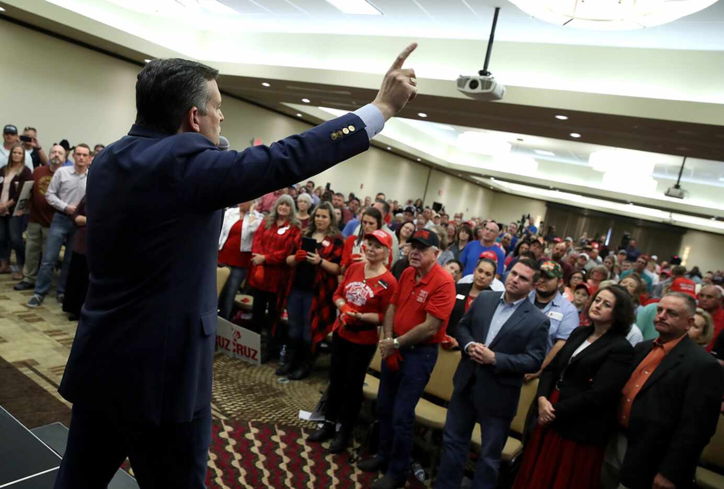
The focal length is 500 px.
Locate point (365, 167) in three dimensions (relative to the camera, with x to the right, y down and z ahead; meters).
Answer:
(0.13, -2.51, 16.25)

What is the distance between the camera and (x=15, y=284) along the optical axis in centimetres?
570

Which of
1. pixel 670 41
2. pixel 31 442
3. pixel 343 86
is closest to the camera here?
pixel 31 442

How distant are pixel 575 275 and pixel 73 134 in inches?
356

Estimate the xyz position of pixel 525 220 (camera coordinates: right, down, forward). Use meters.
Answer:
(7.85, -1.14, 23.70)

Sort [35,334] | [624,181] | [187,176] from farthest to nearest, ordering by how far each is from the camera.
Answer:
[624,181] → [35,334] → [187,176]

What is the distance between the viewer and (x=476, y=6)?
6.01m

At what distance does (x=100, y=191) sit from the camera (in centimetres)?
126

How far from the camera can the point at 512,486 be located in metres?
3.04

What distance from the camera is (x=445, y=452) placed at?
298 cm

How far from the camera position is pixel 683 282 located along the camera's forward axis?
557cm

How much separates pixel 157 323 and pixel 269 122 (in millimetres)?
12344

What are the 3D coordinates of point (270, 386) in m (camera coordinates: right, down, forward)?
(-0.81, 1.26, 4.39)

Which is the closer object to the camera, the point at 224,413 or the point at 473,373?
the point at 473,373

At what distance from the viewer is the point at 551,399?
3047 millimetres

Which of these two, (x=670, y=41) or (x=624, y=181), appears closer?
(x=670, y=41)

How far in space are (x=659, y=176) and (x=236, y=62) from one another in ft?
42.2

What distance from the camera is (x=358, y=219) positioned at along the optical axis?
22.7 ft

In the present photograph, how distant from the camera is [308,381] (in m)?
4.65

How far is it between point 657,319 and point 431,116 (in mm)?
7764

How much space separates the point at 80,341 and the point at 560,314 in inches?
140

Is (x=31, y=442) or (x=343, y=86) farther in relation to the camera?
(x=343, y=86)

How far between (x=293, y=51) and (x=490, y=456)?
7.92m
